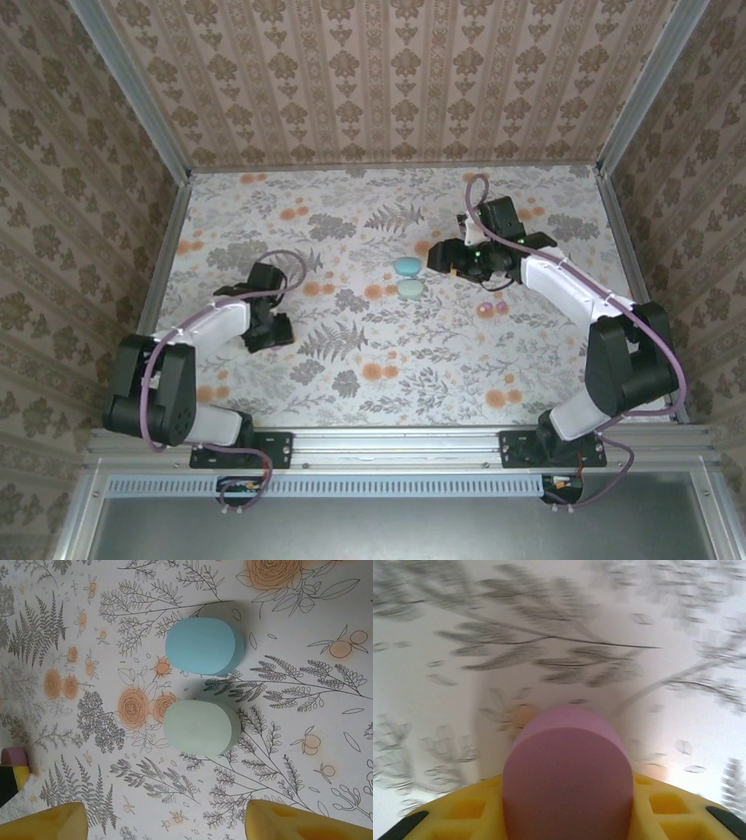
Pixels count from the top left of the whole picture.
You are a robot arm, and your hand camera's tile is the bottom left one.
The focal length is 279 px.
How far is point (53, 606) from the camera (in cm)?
35.7
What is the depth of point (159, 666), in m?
0.255
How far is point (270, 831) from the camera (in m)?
0.074
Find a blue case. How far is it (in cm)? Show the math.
Location: (204, 645)
Edges: (165, 643), (244, 649)
Span in the image = sqrt((244 - 165)**2 + (649 - 643)**2) = 79 px
Physical span ~ 6.1 cm
Distance = focal length * physical span / span in the image = 279 * 6.1 / 79 = 21.5 cm
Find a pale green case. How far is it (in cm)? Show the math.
Location: (201, 728)
Edges: (197, 700), (197, 754)
Span in the image = 754 - 700 = 54 px
Physical span ~ 4.0 cm
Distance = focal length * physical span / span in the image = 279 * 4.0 / 54 = 20.7 cm
